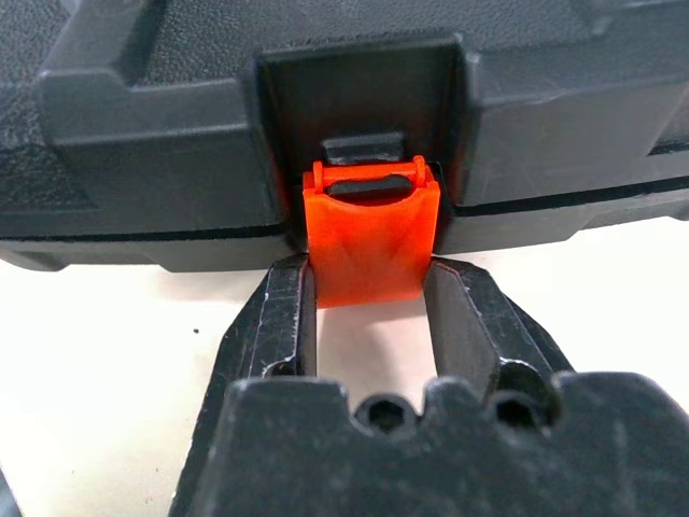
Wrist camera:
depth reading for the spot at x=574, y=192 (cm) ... 8.3
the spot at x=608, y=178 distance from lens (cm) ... 7.8
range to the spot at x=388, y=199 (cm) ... 8.3
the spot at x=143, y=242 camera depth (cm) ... 8.9
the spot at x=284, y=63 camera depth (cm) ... 6.7
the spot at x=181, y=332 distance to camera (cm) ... 12.2
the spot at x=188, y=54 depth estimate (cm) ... 7.0
